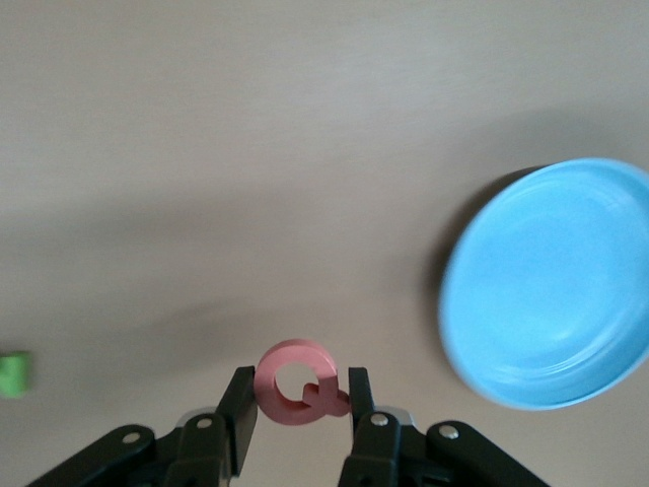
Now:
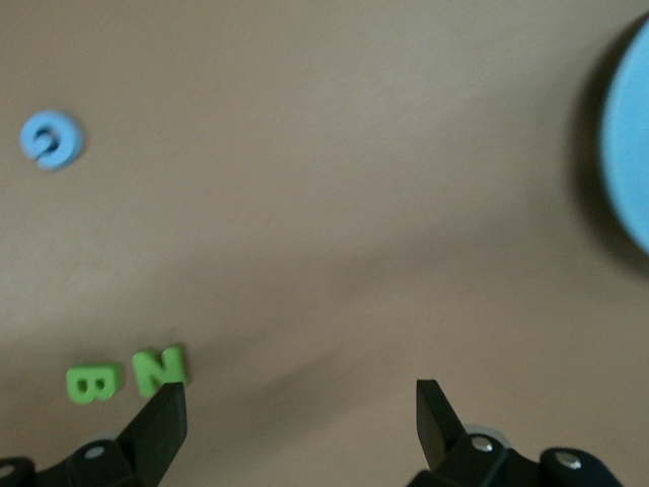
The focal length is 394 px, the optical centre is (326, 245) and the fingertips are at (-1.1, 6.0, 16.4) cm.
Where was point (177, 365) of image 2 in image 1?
[18, 374]
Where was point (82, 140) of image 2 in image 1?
out of view
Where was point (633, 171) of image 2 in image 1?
[466, 296]
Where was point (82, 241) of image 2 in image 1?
out of view
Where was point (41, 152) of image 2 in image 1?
out of view
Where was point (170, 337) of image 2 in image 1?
[17, 344]
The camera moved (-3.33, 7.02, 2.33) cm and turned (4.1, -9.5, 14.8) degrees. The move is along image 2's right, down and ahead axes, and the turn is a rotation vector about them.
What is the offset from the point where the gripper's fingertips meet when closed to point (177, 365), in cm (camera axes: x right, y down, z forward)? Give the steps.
In image 1: (18, 374)
Lens distortion: small
With the camera's turn undone = (18, 374) rotated by (-4.1, 9.5, -14.8) degrees = (146, 453)
Disparity in y = 453 - 365 = 88 px
Pixels from centre = 453 - 245 = 208 px
Depth = (focal length * move down - pixels from centre * move ahead) / disparity = (394 * 7.02 - 208 * 2.33) / 88 = (2765.88 - 484.64) / 88 = 2281.24 / 88 = 25.9 cm
Right of the camera ~ -9.9 cm
Down from the camera ~ 8.0 cm
From the fingertips = (right, down, depth) - fingertips = (-9.9, 8.0, 25.9) - (-1.1, 6.0, 16.4) = (-8.8, 2.0, 9.5) cm
Between the fingers? no
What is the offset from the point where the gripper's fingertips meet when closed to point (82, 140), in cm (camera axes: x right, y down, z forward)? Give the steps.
In image 1: out of view, so can't triangulate
Depth by eye ~ 24.7 cm
Right of the camera ~ -15.5 cm
Down from the camera ~ -6.6 cm
From the fingertips = (right, down, depth) - fingertips = (-15.5, -6.6, 24.7) - (-1.1, 6.0, 16.4) = (-14.4, -12.6, 8.3) cm
Between the fingers? no
